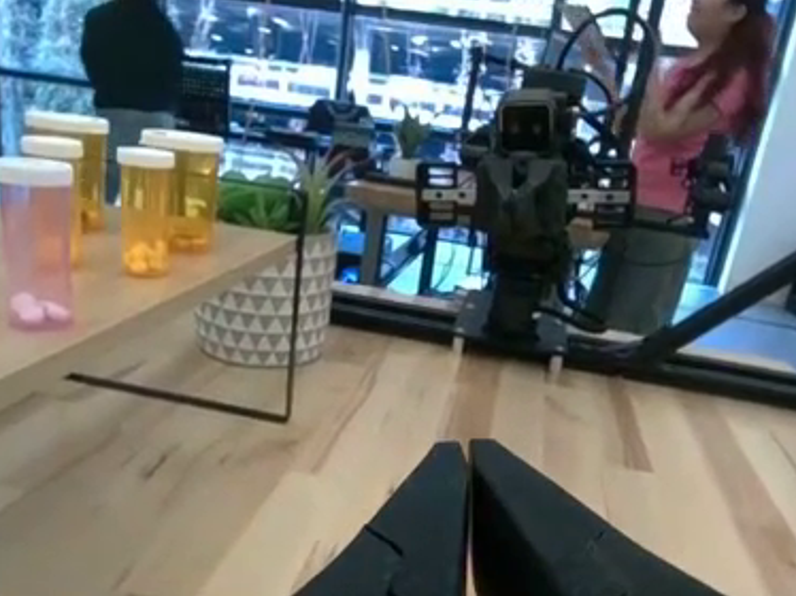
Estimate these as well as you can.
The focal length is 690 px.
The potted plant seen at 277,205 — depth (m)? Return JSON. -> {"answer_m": 0.623}
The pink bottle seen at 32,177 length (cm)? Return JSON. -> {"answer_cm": 6.2}
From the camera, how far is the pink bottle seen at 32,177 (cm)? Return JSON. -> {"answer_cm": 23.8}
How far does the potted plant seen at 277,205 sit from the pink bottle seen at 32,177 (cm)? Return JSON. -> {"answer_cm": 39.2}
